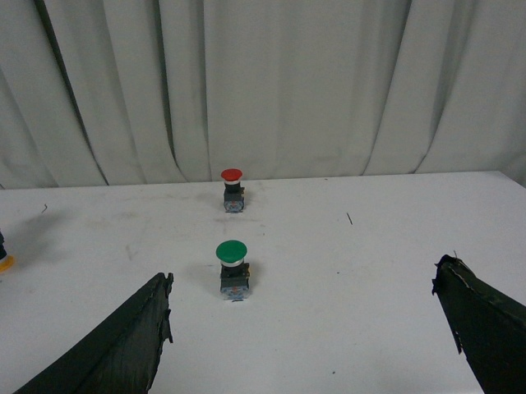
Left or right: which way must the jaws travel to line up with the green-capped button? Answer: Compared with the jaws, the green-capped button is off to the left.
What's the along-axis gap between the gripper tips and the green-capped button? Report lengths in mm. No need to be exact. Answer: Measured along the approach axis, the fingertips are short of the green-capped button by 237mm.
